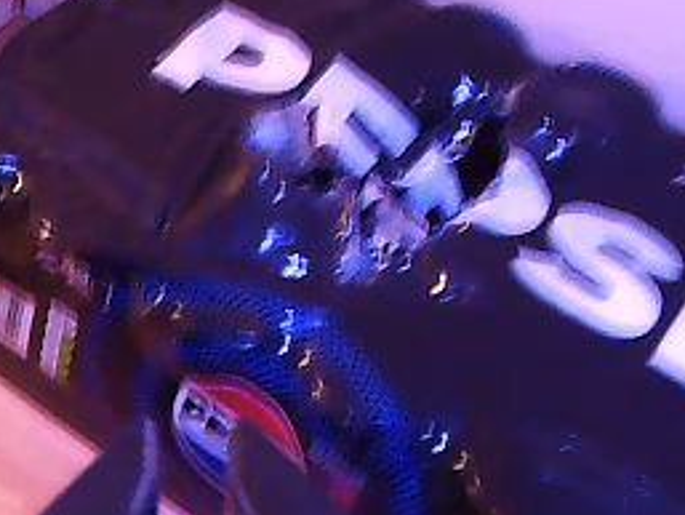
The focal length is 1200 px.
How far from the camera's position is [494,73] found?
565 millimetres

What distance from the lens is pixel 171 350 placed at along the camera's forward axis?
0.45 metres

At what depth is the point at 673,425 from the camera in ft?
1.49

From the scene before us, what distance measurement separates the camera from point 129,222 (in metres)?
0.46

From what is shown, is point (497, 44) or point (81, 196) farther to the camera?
point (497, 44)

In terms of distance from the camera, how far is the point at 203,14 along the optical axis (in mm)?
549

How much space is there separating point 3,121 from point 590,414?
0.832ft

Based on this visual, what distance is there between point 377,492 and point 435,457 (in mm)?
26

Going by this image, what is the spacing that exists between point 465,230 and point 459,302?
0.04 m

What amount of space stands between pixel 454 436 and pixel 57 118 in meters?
0.20

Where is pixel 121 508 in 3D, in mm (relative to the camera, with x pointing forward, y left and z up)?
(106, 20, -22)

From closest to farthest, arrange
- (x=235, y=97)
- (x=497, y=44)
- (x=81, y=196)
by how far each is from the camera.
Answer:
(x=81, y=196) → (x=235, y=97) → (x=497, y=44)

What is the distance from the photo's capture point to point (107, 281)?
1.491ft

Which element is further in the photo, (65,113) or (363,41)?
(363,41)

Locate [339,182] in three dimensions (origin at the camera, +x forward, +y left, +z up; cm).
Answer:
(49.4, 0.1, 3.0)

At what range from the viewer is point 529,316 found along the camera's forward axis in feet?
1.55

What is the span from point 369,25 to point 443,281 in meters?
0.15

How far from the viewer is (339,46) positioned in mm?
552

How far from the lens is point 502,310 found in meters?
0.47

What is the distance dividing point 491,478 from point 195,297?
0.12 meters

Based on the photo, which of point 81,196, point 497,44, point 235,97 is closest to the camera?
point 81,196

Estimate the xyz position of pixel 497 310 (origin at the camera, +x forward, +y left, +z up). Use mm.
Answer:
(472, -58, -20)
